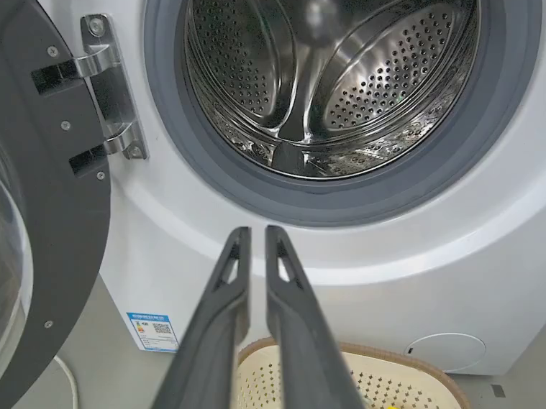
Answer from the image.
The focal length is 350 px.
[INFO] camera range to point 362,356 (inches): 18.2
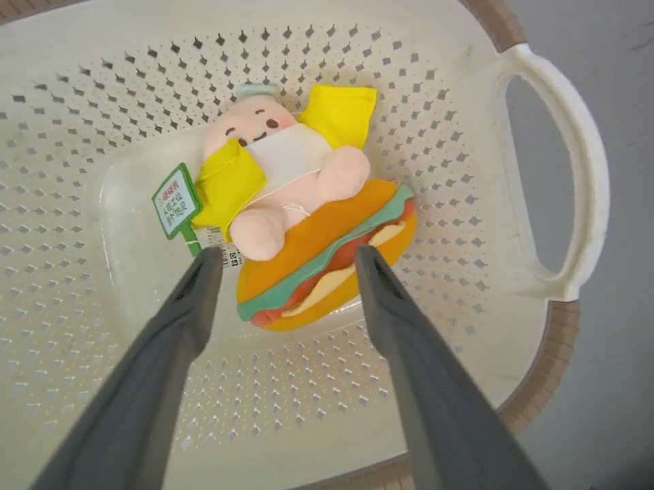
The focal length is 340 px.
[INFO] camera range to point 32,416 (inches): 6.2
